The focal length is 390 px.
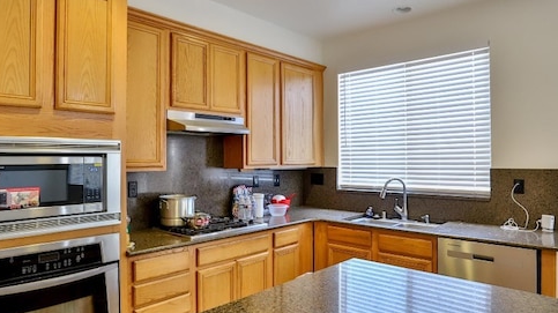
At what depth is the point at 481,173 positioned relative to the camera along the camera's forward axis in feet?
10.9

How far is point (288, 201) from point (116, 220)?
1.92 m

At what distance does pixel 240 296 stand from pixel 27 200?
1.64m

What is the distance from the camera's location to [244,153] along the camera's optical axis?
3.40 m

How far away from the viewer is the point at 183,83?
292 cm

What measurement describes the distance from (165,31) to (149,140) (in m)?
0.80

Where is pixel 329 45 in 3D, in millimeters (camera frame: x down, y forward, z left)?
(-1202, 4304, -548)

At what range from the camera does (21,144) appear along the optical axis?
184 cm

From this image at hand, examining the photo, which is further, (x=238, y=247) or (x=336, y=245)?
(x=336, y=245)

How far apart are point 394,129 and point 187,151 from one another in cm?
196

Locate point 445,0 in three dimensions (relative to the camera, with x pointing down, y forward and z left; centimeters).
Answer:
(-128, 329, -136)

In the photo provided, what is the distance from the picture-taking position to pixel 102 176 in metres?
2.12

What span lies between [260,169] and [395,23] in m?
1.89

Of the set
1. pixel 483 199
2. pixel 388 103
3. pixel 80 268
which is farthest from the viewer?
pixel 388 103

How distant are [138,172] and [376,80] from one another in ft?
7.98

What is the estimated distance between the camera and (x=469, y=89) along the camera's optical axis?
3376 millimetres

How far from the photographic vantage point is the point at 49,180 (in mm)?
1944

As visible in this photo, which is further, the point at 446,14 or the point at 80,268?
the point at 446,14

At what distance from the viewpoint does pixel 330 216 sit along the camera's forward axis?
3.68 metres

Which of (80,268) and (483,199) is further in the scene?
(483,199)

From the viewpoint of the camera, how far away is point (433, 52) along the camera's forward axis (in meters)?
3.55

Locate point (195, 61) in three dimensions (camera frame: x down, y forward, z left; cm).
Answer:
(-73, 301, 64)

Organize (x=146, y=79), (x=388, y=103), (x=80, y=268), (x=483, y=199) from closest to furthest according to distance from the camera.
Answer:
1. (x=80, y=268)
2. (x=146, y=79)
3. (x=483, y=199)
4. (x=388, y=103)
